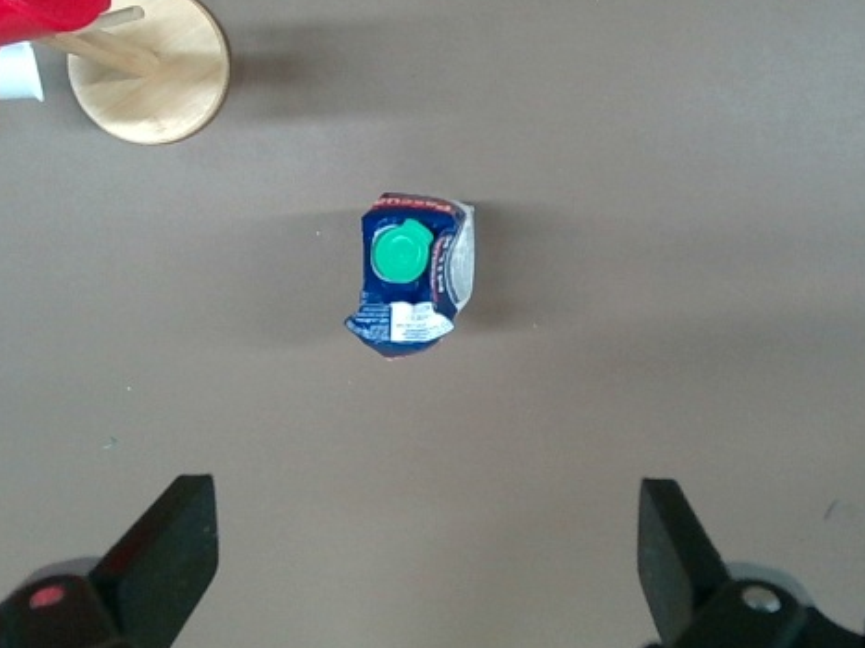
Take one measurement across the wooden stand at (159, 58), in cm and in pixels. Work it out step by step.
Real size ≈ 12.4 cm
Edges: (109, 133), (197, 4)
Size in pixels = √((197 − 109)² + (133 − 4)²) = 156 px
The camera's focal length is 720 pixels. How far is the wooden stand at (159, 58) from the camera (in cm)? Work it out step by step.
Depth = focal length × real size ÷ size in pixels = 720 × 12.4 ÷ 156 = 57.2 cm
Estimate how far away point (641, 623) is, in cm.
63.3
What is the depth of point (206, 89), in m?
0.570
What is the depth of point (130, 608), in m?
0.116
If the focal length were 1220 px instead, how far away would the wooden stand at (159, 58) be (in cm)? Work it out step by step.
Depth = focal length × real size ÷ size in pixels = 1220 × 12.4 ÷ 156 = 97.0 cm
